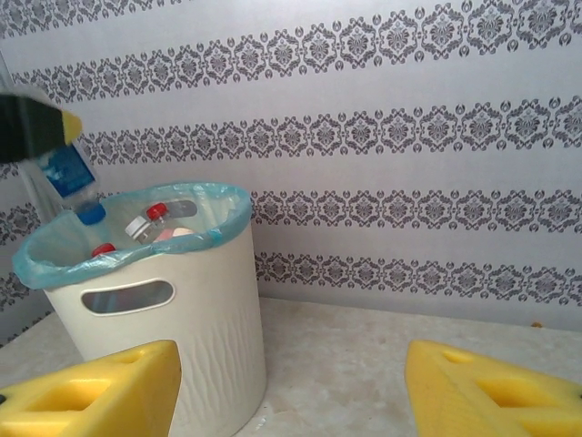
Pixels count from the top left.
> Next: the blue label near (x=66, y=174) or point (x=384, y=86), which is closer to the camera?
The blue label near (x=66, y=174).
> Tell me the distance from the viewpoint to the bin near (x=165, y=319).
0.371 metres.
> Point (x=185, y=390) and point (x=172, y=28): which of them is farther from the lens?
Point (x=172, y=28).
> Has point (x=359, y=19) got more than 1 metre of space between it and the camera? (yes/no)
No.
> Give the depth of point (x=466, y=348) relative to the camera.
0.578 metres.
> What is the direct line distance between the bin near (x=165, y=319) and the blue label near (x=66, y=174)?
0.189 metres.
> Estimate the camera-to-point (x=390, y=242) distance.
0.650 metres.
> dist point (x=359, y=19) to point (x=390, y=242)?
0.367 metres.
